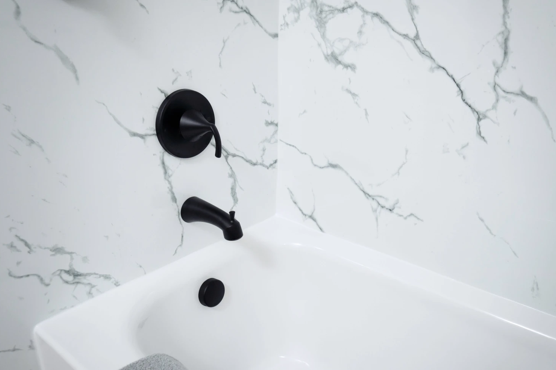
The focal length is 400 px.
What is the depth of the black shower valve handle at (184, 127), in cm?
83.7
